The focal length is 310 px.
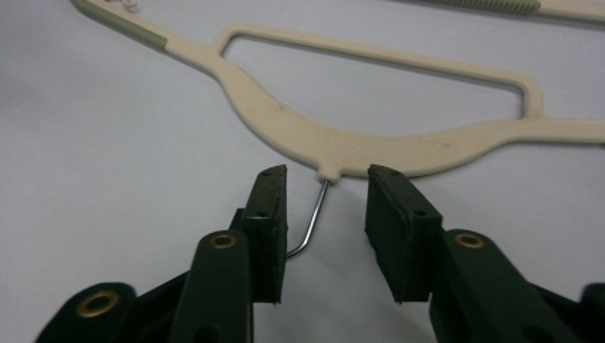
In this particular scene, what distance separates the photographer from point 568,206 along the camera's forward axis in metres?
0.113

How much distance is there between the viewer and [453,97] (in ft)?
0.453

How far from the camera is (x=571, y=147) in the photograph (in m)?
0.124

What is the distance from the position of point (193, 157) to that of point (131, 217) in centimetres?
3.3

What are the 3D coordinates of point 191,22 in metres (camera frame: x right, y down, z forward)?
(-0.061, -0.083, 0.172)

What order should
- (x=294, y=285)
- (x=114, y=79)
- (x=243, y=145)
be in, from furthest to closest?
(x=114, y=79), (x=243, y=145), (x=294, y=285)

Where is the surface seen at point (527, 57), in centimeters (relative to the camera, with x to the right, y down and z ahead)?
(10.7, -5.4, 14.7)

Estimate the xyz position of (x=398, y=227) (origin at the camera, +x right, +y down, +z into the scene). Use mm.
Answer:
(23, 13, 72)

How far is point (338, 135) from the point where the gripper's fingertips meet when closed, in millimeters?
29

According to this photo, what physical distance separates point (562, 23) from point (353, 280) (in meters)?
0.168

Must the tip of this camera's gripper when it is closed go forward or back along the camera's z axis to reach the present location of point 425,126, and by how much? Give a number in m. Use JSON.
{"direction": "forward", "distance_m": 0.019}

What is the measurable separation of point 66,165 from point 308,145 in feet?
0.342

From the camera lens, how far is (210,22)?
6.72 inches

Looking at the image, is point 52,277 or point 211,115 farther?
point 211,115

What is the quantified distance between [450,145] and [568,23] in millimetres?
104

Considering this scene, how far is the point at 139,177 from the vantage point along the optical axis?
0.127m

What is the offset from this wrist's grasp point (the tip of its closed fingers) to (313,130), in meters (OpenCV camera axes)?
(-0.004, -0.024, 0.019)

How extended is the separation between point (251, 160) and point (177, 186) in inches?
1.23

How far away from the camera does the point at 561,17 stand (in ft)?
0.513

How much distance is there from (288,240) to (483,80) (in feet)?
0.375

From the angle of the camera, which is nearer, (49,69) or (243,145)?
(243,145)

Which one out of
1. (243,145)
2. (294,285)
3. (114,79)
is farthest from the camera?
(114,79)

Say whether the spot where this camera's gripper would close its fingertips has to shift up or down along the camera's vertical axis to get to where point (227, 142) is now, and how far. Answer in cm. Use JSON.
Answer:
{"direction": "up", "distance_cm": 1.9}

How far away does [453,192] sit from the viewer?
117mm

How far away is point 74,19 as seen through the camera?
178mm

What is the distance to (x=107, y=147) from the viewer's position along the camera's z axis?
5.32 inches
